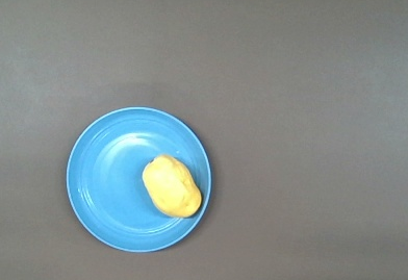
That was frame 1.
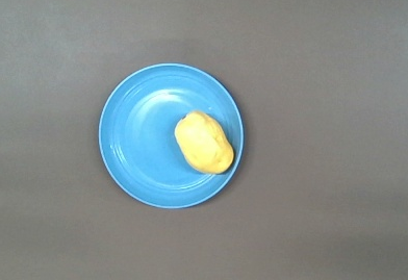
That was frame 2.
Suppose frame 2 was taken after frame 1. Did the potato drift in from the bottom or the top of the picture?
the bottom

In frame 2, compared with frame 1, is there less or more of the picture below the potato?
more

